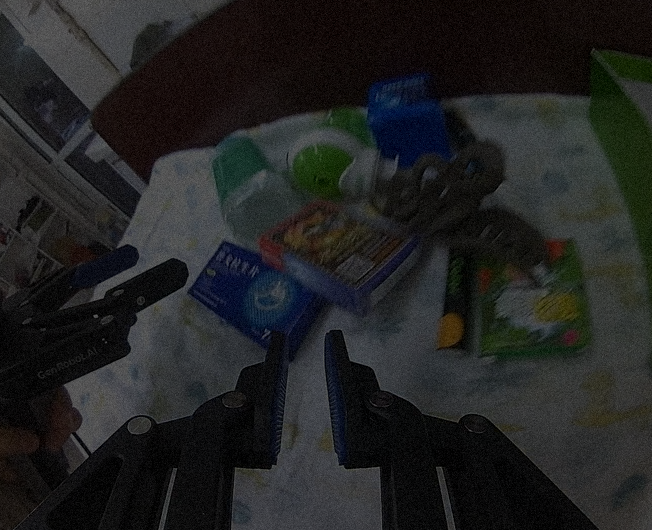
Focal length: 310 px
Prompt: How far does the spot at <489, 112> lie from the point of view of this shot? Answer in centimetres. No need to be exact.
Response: 21cm

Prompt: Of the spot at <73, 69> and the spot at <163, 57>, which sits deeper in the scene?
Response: The spot at <73, 69>

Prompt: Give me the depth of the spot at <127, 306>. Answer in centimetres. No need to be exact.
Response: 14cm

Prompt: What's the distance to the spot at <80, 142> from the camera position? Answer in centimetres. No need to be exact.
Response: 122cm

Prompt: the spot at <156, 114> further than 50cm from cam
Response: No

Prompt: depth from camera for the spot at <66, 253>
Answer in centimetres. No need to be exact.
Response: 165cm

